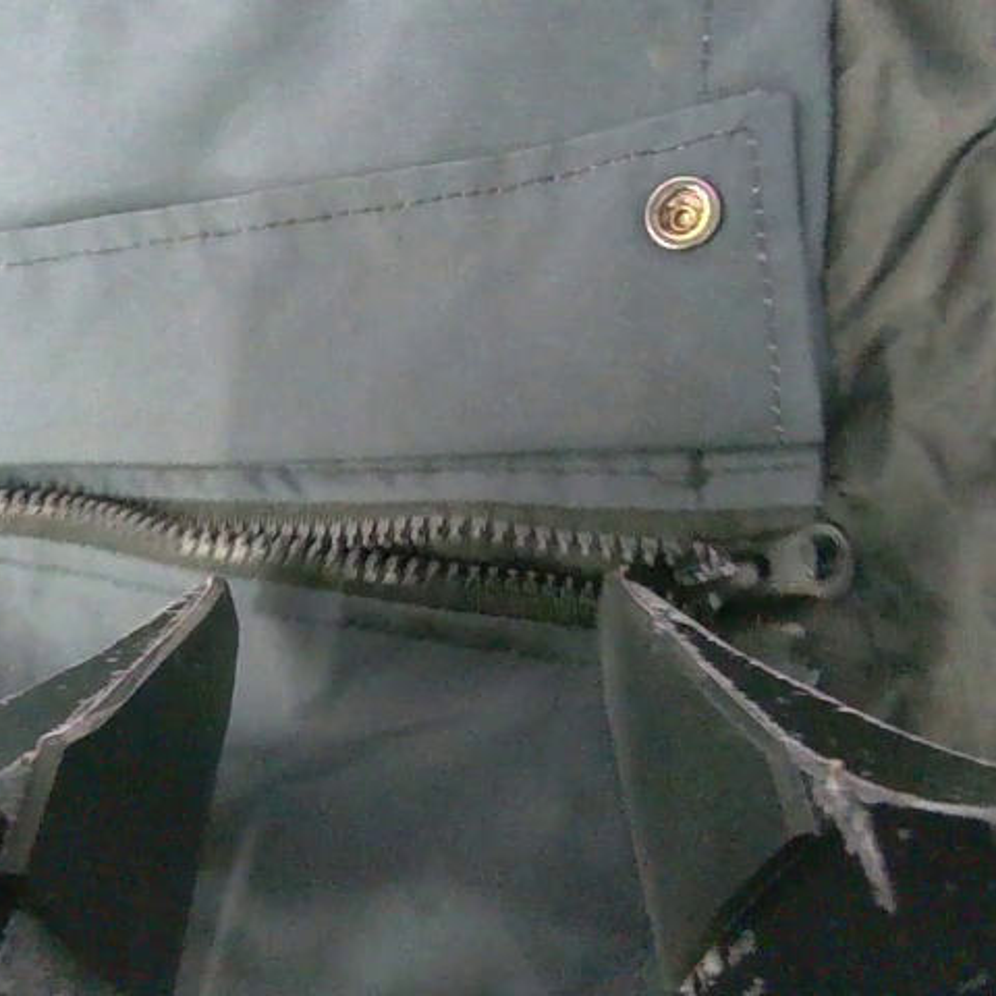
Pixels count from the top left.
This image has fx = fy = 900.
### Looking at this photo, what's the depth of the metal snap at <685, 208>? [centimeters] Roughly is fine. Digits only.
14

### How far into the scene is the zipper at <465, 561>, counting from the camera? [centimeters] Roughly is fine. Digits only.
15

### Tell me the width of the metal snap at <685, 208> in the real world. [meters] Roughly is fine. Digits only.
0.01

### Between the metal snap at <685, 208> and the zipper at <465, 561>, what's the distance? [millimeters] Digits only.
65

